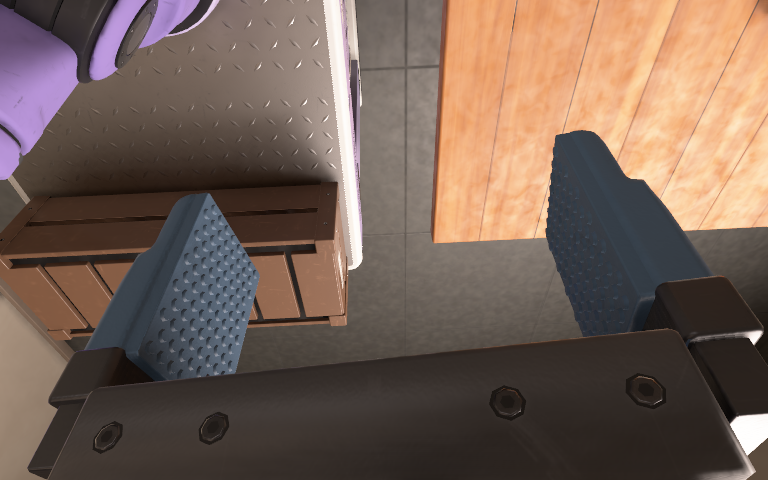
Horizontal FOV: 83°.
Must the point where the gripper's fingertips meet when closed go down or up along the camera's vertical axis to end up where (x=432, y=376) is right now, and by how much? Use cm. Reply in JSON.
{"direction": "down", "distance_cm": 2.8}

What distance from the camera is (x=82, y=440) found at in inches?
2.69

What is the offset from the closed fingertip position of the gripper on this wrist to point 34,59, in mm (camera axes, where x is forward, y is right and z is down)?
(180, -250, -121)

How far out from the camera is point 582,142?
0.346 ft

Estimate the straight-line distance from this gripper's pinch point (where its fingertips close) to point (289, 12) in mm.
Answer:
537

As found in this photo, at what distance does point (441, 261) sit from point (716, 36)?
5.283ft

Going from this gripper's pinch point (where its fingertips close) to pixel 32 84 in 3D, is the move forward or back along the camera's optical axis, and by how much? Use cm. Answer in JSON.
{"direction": "forward", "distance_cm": 17.8}

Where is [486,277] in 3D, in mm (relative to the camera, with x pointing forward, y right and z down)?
(2353, 552, 202)

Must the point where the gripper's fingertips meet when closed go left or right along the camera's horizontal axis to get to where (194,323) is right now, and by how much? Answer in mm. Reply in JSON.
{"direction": "left", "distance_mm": 47}

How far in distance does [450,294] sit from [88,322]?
1911 mm

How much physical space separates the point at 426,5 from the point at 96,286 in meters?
1.275

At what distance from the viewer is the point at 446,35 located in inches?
28.18

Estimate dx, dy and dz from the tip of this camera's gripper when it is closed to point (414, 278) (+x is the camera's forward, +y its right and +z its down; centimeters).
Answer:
(220.5, 16.3, 21.4)

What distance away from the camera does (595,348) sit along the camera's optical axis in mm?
63

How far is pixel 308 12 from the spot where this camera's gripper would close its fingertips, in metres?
0.533

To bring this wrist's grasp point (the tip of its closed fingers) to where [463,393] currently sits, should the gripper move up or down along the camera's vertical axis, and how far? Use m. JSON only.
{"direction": "down", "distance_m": 0.029}

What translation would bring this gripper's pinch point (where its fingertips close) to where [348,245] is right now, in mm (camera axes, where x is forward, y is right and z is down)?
(721, -70, 18)

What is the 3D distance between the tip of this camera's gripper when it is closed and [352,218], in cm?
68.0

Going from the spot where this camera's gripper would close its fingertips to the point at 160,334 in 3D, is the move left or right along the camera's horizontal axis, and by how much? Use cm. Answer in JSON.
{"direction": "left", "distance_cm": 4.9}

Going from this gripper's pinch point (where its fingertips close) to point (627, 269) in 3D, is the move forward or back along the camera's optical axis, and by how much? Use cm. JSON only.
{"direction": "back", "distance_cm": 5.2}
